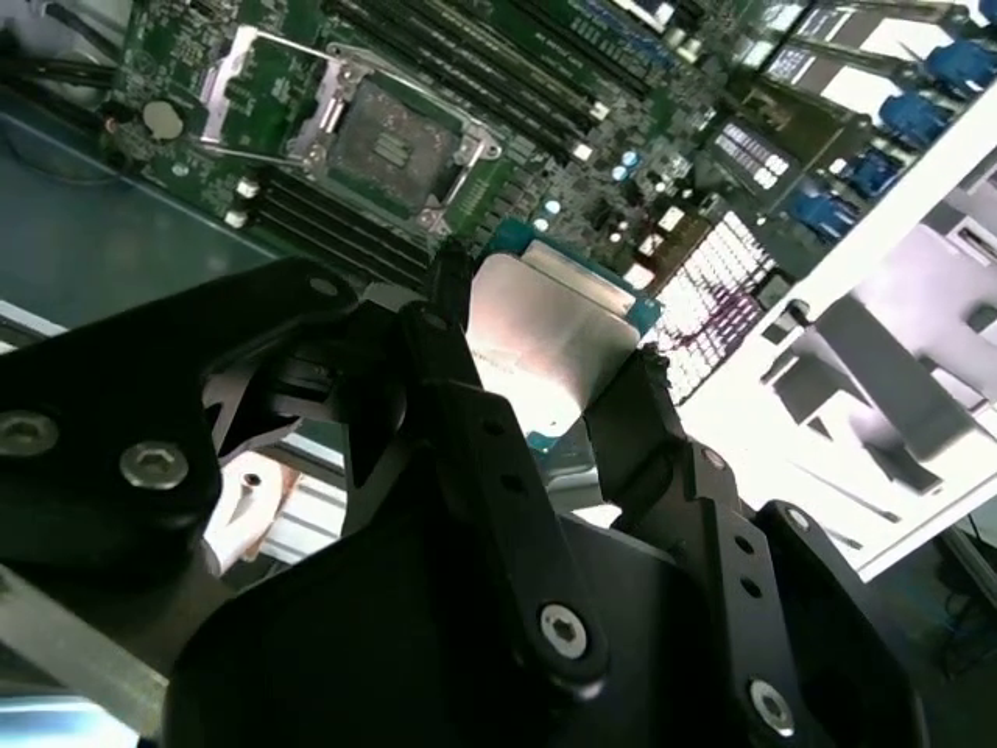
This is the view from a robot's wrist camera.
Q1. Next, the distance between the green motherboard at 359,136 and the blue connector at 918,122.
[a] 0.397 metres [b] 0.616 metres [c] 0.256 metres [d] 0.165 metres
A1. c

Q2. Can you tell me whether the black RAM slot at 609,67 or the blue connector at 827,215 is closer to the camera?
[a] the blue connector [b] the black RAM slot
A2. a

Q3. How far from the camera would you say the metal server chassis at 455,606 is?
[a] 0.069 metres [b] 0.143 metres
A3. a

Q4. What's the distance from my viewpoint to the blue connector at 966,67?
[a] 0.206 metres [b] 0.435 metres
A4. a

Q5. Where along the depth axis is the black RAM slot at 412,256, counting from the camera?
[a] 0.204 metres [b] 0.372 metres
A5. b

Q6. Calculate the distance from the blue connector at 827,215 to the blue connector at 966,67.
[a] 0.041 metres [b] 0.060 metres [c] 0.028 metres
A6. b

